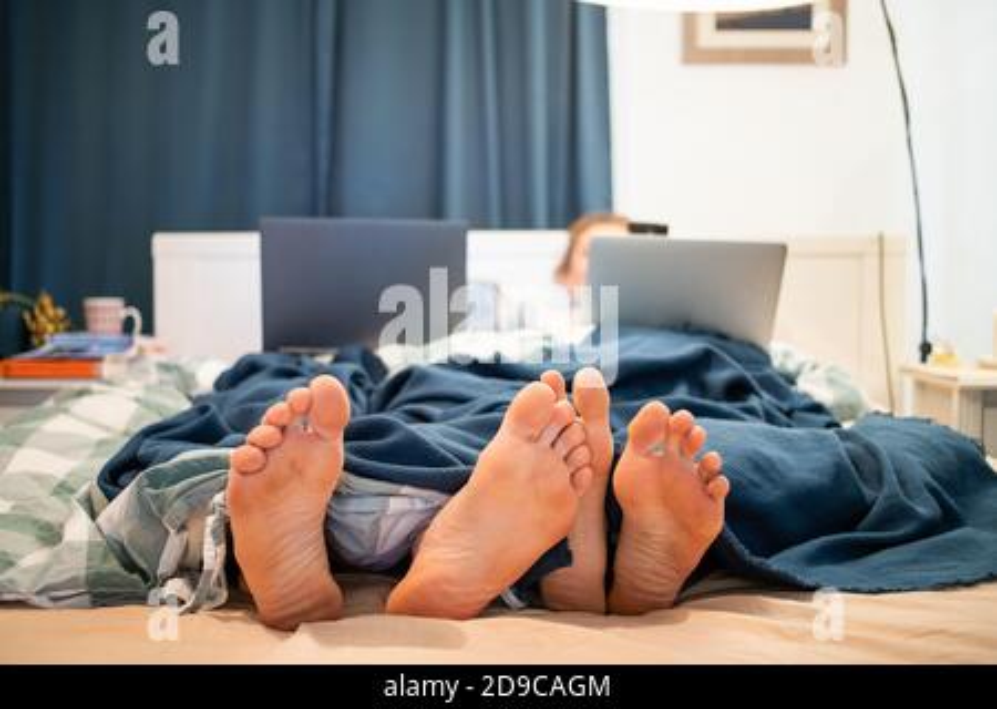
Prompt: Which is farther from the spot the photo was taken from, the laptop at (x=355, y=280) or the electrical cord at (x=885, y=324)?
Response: the electrical cord

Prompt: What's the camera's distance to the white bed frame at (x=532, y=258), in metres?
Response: 3.32 meters

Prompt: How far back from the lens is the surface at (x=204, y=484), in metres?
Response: 1.71 meters

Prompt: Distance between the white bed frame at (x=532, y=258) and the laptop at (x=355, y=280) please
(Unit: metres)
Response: 0.77 meters

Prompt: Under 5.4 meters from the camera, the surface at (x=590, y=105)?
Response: yes

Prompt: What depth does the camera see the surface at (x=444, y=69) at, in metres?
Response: 3.44 meters

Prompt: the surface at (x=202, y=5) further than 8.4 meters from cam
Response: no

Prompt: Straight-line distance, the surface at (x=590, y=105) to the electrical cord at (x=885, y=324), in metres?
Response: 0.88 meters

